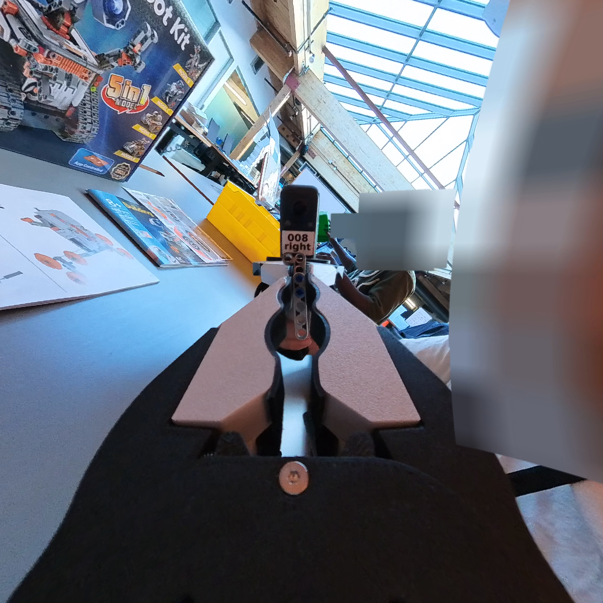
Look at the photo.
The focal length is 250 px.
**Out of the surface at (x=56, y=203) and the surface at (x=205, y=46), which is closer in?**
In this photo, of the surface at (x=56, y=203) and the surface at (x=205, y=46), the one closer to the camera is the surface at (x=56, y=203).

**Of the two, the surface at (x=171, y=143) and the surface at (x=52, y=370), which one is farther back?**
Seen from the camera, of the surface at (x=171, y=143) and the surface at (x=52, y=370) the further one is the surface at (x=171, y=143).

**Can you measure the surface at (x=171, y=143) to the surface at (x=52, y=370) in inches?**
The direct distance between the surface at (x=171, y=143) and the surface at (x=52, y=370) works out to 147.8 inches.

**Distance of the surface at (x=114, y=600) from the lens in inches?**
The surface at (x=114, y=600) sits 1.5 inches from the camera.

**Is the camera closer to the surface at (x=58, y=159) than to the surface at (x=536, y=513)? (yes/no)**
no

